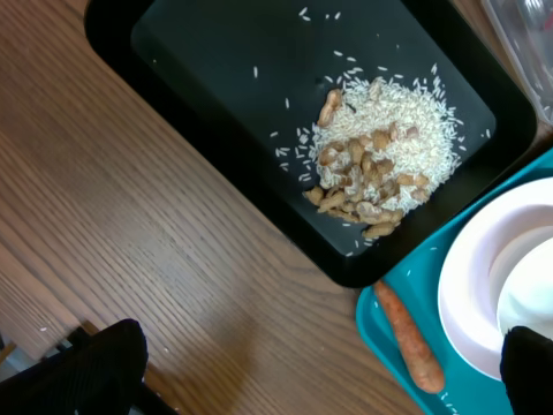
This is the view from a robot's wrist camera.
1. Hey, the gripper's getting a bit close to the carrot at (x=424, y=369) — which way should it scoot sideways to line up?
right
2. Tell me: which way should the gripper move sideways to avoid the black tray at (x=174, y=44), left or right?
right
